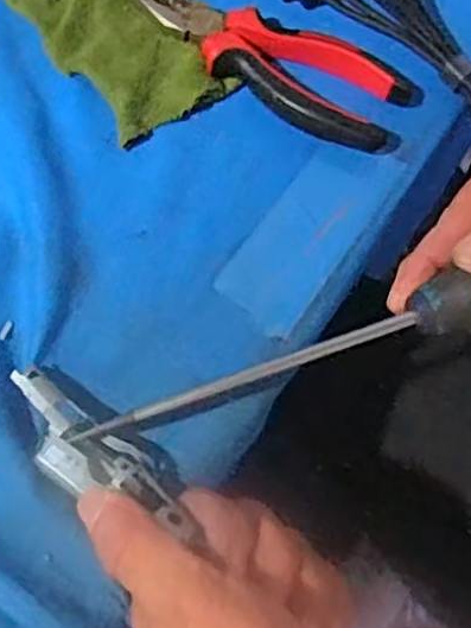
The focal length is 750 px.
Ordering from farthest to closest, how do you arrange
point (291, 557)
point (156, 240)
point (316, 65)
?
1. point (316, 65)
2. point (156, 240)
3. point (291, 557)

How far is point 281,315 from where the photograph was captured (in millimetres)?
346

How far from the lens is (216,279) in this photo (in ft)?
1.15

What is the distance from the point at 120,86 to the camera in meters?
0.37

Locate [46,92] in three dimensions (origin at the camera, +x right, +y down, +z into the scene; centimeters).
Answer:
(-10.0, -11.7, 38.1)

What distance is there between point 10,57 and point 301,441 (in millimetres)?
267

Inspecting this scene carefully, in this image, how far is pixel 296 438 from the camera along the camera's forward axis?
1.460 feet

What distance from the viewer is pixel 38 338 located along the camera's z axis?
33.4cm

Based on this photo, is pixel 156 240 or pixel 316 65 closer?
pixel 156 240

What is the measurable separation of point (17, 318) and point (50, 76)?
13.5 cm

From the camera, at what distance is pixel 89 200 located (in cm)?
35.6

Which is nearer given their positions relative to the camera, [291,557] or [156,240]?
[291,557]

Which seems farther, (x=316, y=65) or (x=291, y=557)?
(x=316, y=65)

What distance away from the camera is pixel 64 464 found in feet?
1.00

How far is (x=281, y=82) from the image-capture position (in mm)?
375

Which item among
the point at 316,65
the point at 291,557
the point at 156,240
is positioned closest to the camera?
the point at 291,557

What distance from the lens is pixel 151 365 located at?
34.0cm

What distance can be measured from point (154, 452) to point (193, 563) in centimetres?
6.3

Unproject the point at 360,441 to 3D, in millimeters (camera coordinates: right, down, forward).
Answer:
(68, 68, 443)

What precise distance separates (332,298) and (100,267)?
0.353 feet

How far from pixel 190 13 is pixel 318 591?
282mm

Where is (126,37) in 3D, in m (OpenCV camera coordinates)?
(-0.058, -0.147, 0.381)

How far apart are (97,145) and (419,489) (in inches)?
9.94
